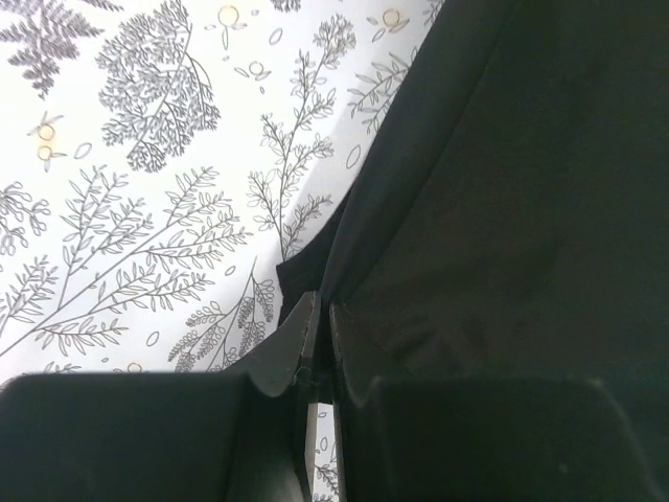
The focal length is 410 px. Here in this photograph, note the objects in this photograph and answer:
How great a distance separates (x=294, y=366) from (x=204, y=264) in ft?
0.370

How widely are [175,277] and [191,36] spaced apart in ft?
0.352

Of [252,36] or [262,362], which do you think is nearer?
[262,362]

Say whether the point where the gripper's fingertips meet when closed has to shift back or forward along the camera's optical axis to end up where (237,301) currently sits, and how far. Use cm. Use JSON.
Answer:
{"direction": "forward", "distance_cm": 3.7}

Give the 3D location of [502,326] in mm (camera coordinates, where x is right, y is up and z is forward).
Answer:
(83, -34, 192)

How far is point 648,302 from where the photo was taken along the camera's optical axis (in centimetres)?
18.7

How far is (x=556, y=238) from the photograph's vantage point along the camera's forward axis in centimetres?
18.8

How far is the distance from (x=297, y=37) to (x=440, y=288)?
0.425ft

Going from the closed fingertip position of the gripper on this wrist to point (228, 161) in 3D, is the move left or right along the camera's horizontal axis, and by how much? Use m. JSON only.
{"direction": "left", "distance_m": 0.042}

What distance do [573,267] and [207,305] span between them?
17.0 cm

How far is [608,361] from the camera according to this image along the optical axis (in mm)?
191

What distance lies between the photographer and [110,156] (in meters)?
0.181

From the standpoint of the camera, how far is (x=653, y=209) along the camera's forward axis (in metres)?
0.184

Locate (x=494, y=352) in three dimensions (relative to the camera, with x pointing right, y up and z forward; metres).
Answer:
(0.080, -0.046, 0.193)

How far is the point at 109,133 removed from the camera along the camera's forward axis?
180 millimetres

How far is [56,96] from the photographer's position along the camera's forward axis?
0.179 metres

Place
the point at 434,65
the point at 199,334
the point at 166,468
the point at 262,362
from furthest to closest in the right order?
the point at 199,334
the point at 434,65
the point at 262,362
the point at 166,468

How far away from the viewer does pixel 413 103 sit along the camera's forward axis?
166 millimetres

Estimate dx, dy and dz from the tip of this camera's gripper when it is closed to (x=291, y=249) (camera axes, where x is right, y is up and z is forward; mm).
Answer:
(-15, 20, 37)

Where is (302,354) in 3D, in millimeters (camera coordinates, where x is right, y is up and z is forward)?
(-5, -23, 95)

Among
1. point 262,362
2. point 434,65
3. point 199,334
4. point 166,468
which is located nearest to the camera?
point 166,468

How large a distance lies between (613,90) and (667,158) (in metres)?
0.039

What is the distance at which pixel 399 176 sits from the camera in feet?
0.546

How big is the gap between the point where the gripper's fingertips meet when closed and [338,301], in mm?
8

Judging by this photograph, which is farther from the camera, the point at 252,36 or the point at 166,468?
the point at 252,36

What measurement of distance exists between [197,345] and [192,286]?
0.090 ft

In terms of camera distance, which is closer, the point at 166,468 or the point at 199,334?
the point at 166,468
